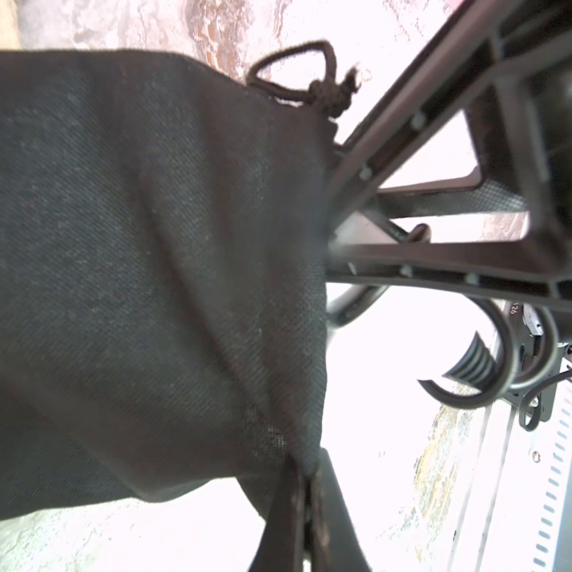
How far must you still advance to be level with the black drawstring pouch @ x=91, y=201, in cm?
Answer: Roughly 1.8 cm ahead of the tips.
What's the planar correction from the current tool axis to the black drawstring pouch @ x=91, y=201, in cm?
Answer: It's 5.5 cm left and 6.8 cm up in the gripper's frame.
